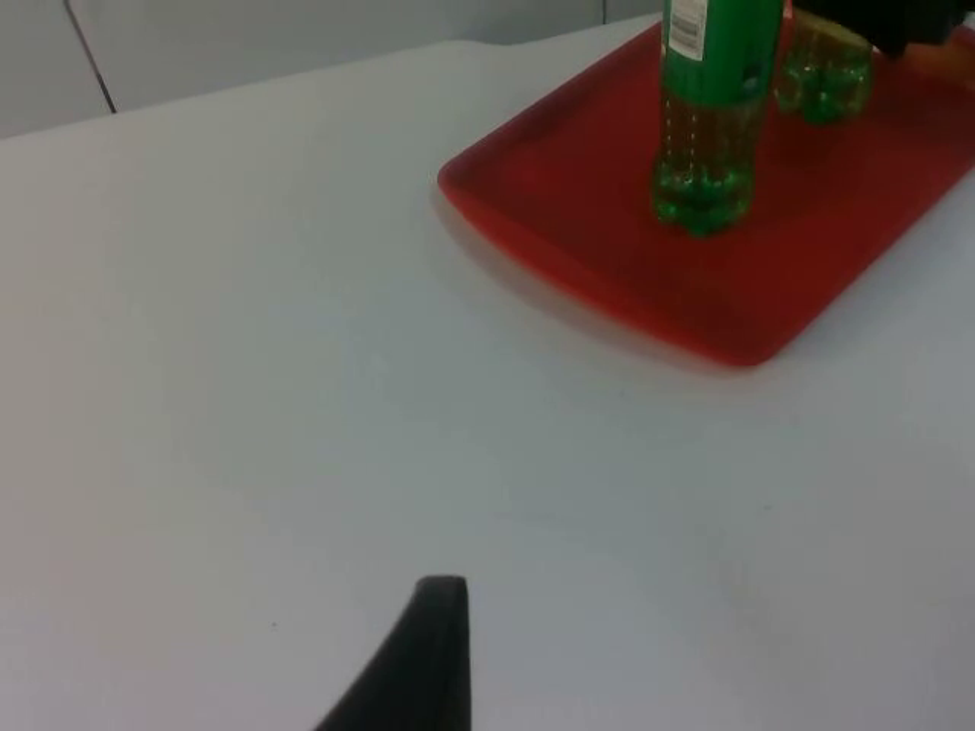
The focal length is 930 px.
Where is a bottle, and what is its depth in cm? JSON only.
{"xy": [719, 41], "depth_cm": 47.5}
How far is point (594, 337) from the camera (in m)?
0.534
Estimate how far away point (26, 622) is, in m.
0.438
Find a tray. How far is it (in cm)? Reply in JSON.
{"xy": [553, 186], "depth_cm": 62.1}
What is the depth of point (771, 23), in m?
0.474
